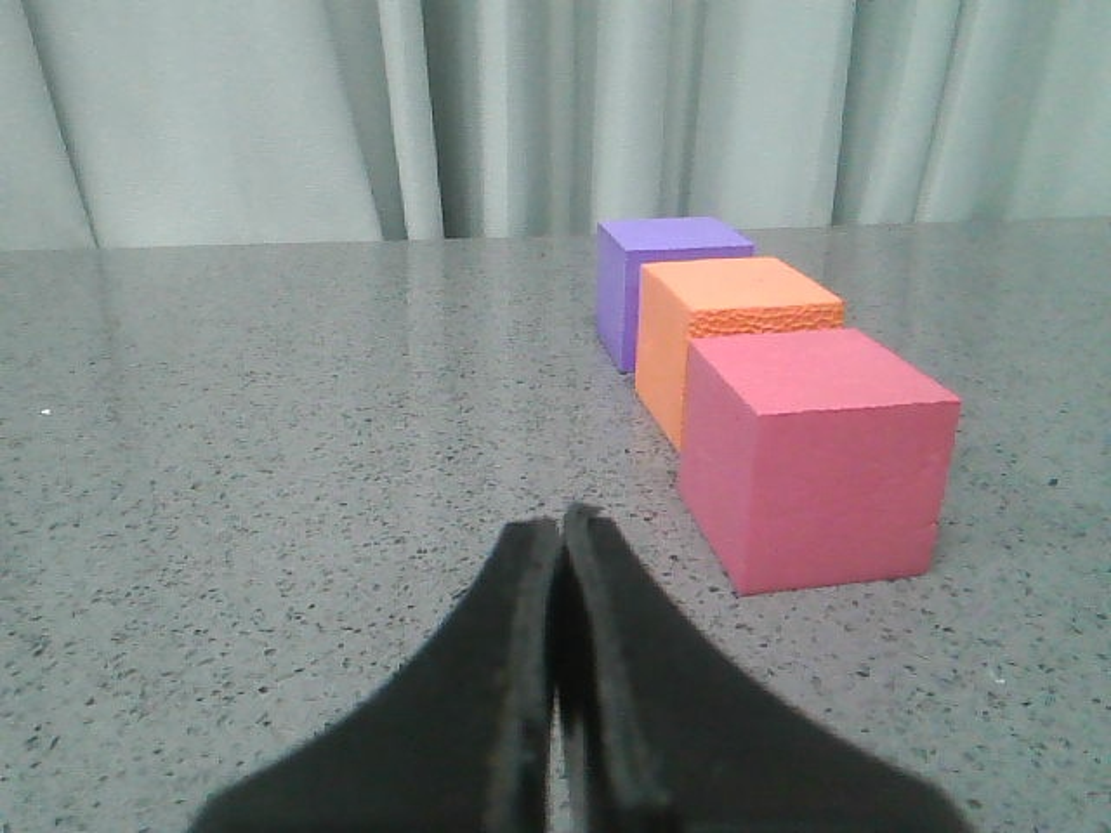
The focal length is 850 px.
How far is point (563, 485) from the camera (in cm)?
30.8
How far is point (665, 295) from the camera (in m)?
0.330
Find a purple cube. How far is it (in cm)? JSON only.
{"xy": [670, 238], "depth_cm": 39.8}
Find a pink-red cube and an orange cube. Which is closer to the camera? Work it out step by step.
Pink-red cube: pixel (815, 455), depth ≈ 23.6 cm
Orange cube: pixel (728, 320), depth ≈ 30.6 cm
Depths: 23.6 < 30.6
Closer: pink-red cube
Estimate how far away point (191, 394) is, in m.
0.379
